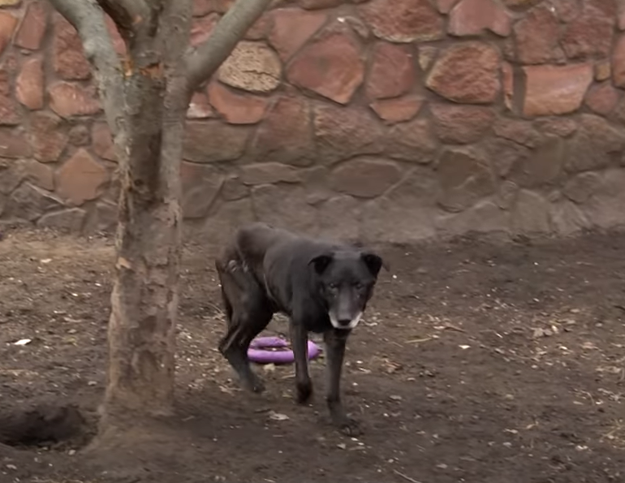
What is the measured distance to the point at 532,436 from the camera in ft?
30.1

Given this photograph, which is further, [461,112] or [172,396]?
[461,112]

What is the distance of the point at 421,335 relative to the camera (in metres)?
11.9

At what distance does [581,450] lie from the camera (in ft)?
29.2

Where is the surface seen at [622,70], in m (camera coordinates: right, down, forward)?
(2.07, -1.14, 14.98)

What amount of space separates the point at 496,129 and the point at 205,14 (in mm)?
2045

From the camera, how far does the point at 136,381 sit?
880 cm

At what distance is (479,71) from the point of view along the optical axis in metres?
14.5

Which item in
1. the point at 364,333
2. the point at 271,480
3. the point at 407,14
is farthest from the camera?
the point at 407,14

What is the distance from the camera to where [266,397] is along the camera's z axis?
982 centimetres

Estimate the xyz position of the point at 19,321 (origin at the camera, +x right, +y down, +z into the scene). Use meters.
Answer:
(-1.55, 0.42, 11.91)

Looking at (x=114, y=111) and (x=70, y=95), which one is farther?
(x=70, y=95)

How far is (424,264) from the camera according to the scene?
46.2ft

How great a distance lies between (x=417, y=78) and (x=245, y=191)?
4.38 feet

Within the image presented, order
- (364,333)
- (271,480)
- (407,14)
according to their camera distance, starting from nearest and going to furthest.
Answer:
(271,480) → (364,333) → (407,14)

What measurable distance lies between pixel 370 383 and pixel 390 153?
448 cm

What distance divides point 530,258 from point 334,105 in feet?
5.23

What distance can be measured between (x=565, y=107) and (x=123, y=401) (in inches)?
261

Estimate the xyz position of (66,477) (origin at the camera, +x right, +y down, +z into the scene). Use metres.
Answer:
(-0.88, 0.84, 8.02)

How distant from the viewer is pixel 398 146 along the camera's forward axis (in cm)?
1459

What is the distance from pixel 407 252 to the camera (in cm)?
1447

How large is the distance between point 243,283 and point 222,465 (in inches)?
70.1

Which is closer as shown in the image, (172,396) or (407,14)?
(172,396)
